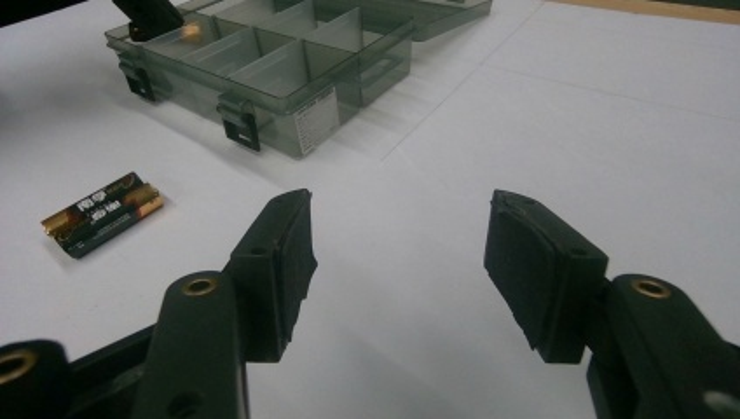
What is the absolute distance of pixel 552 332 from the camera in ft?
0.258

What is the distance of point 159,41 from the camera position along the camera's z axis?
0.883 feet

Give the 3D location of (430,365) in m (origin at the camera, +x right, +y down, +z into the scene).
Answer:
(0.023, 0.057, 0.140)

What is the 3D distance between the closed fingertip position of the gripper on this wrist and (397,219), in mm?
78

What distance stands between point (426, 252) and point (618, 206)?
10.1 cm

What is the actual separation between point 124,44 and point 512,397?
317 mm

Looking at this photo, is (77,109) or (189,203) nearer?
(189,203)

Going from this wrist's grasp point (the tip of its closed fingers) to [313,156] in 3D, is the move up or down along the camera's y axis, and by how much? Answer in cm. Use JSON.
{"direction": "up", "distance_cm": 4.1}

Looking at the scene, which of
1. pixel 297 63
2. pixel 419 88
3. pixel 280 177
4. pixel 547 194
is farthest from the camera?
pixel 419 88

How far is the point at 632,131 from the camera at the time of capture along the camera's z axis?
227 mm

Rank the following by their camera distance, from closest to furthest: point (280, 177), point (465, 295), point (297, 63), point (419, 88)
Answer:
point (465, 295)
point (280, 177)
point (297, 63)
point (419, 88)

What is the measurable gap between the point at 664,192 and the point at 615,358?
16.9 cm

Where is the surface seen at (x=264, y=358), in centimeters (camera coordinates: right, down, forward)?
(-2.1, 3.1, 7.8)

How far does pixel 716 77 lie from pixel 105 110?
439 mm

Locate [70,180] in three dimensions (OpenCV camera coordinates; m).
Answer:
(-0.180, -0.018, 0.227)

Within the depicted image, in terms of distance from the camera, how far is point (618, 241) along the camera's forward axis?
0.173 metres

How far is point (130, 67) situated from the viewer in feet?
0.878

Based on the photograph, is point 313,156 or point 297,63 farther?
point 297,63

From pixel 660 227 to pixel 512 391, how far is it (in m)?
0.113

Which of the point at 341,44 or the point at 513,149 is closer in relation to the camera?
the point at 513,149

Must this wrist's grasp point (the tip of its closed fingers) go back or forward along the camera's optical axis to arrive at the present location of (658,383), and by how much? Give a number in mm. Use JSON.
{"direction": "back", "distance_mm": 60}

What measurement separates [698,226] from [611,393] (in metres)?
0.160

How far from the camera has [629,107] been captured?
0.244 m

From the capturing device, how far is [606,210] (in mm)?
186

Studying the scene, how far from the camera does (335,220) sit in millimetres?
192

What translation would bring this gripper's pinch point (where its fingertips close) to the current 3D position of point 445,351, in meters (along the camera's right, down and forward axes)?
(0.020, 0.045, 0.031)

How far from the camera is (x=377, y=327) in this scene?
151 millimetres
